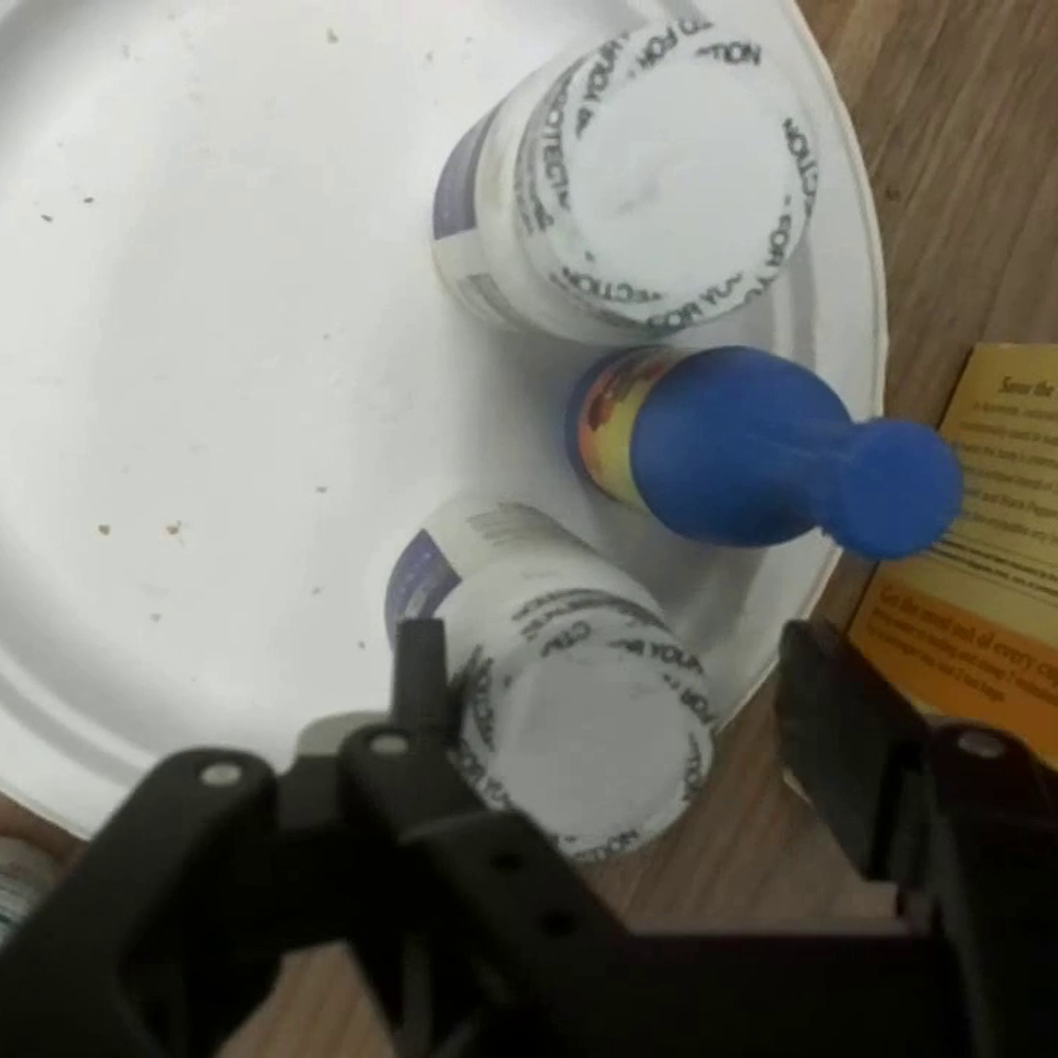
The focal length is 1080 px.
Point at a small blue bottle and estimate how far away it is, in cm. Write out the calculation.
Location: (714, 435)
Edges: (756, 546), (774, 356)
Size in pixels = sqrt((774 - 756)^2 + (546 - 356)^2) = 191 px
Real size ≈ 3.0 cm
Depth = focal length * real size / size in pixels = 1080 * 3.0 / 191 = 17.0 cm
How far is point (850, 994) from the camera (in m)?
0.089
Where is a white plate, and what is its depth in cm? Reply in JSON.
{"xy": [106, 325], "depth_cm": 21.7}
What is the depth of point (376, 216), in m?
0.220
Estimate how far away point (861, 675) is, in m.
0.143
